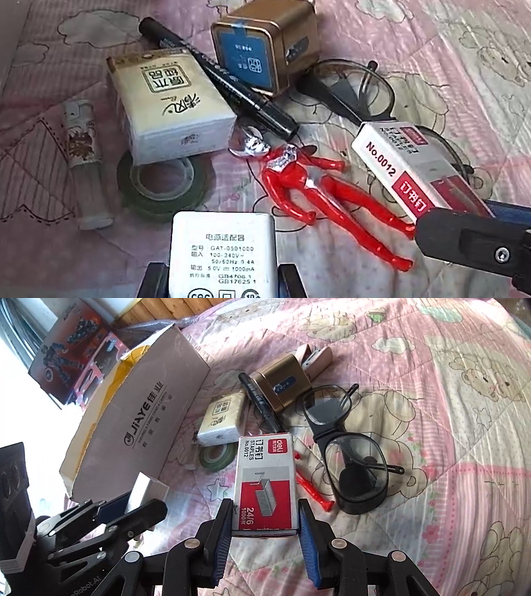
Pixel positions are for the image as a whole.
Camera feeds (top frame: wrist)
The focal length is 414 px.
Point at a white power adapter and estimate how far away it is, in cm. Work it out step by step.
Position in the image: (223, 283)
Edge pixels: (168, 285), (278, 287)
Span in pixels = sqrt((278 - 168)**2 + (287 - 285)**2) = 110 px
Actual span ~ 3.0 cm
Depth = focal length * actual span / span in pixels = 414 * 3.0 / 110 = 11.3 cm
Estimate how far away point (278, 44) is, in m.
0.231
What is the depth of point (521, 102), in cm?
32.4
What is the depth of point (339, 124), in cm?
26.5
